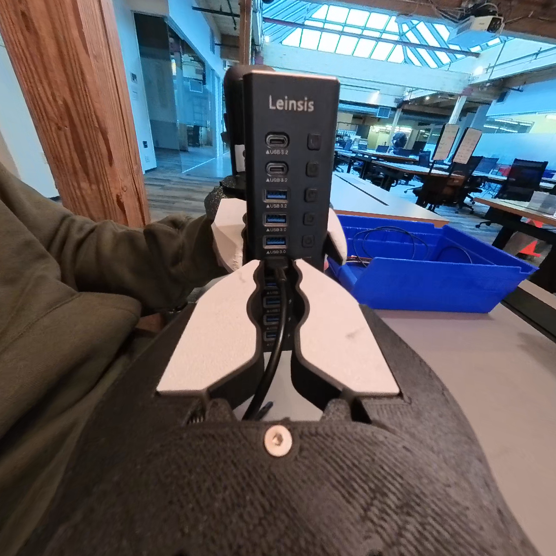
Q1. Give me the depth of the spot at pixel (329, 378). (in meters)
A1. That's 0.067 meters.

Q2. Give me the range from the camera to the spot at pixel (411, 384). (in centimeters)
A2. Around 6.5 centimeters.

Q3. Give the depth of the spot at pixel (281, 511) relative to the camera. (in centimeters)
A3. I'd say 4.1 centimeters.

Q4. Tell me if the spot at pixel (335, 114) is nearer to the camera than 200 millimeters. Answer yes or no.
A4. Yes.

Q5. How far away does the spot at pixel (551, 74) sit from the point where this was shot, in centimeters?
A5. About 474.7 centimeters.

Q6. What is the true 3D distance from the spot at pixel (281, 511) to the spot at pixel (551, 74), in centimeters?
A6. They're about 840.4 centimeters apart.

